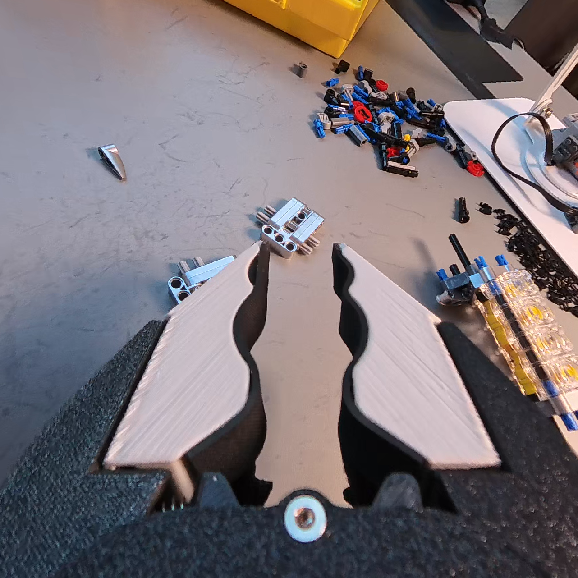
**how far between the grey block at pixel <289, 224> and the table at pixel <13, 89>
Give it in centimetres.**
Roughly 18.5 centimetres in a straight line.

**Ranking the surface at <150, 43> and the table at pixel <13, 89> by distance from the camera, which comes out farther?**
The more distant is the surface at <150, 43>.

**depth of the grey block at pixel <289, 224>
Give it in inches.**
About 8.6 inches from the camera.

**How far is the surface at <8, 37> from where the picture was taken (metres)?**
It's about 0.246 metres away.

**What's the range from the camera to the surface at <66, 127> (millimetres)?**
Close to 221 millimetres.

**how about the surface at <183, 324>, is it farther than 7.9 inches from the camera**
No

